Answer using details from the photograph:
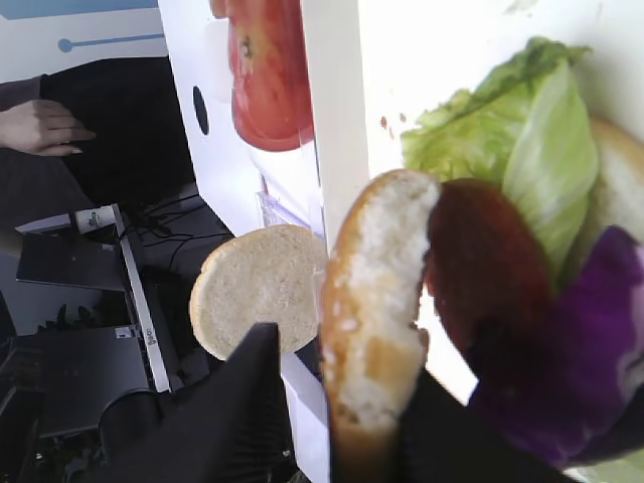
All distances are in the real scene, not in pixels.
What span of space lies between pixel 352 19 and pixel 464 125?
0.112 metres

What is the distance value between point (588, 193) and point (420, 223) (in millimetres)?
53

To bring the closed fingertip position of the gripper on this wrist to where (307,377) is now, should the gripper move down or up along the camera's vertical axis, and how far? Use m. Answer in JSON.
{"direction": "down", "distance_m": 0.099}

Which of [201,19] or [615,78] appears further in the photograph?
[201,19]

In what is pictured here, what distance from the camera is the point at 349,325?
7.9 cm

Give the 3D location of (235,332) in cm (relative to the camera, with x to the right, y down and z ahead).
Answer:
(-5.3, 6.3, 29.2)

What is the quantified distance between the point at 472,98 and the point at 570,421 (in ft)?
0.247

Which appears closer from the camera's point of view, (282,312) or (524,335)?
(524,335)

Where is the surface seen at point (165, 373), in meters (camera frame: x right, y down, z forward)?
(-0.241, 0.223, 0.746)

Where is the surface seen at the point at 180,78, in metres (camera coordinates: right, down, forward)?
(-0.193, -0.198, 0.663)

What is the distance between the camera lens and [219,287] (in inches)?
11.00

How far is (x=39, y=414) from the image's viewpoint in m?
0.343

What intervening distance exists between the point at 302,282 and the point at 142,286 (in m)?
0.806

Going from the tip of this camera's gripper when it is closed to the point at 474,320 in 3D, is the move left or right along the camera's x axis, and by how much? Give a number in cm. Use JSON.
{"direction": "right", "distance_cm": 4.1}

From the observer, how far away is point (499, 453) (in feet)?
0.223

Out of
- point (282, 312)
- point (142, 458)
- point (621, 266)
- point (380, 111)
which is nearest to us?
point (142, 458)

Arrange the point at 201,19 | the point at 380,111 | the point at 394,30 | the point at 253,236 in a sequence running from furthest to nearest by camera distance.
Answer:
1. the point at 201,19
2. the point at 253,236
3. the point at 380,111
4. the point at 394,30

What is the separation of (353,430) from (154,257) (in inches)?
77.38

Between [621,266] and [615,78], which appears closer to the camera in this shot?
[621,266]

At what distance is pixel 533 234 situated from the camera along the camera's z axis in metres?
0.116

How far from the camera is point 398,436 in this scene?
77mm

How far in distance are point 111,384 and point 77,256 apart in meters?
0.535

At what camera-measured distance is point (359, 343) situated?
0.254ft

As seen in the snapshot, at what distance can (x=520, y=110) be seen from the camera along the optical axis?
0.119 meters

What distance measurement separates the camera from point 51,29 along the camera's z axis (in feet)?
4.141

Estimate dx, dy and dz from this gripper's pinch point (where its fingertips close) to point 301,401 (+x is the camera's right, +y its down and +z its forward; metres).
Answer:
(-0.019, 0.113, 0.291)

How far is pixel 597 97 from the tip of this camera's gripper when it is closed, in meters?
0.096
